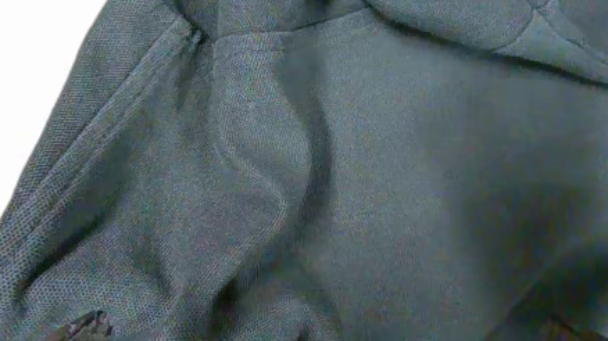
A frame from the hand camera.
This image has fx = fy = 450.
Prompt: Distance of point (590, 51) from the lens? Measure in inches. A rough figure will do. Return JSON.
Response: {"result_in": 7}

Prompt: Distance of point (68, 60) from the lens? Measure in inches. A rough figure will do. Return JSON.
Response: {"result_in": 7}

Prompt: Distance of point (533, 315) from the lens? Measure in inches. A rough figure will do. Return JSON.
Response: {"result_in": 8}

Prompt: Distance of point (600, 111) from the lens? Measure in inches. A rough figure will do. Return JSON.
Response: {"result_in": 8}

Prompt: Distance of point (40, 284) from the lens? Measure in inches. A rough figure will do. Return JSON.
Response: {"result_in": 7}

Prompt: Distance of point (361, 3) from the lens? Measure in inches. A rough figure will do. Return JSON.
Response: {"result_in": 7}

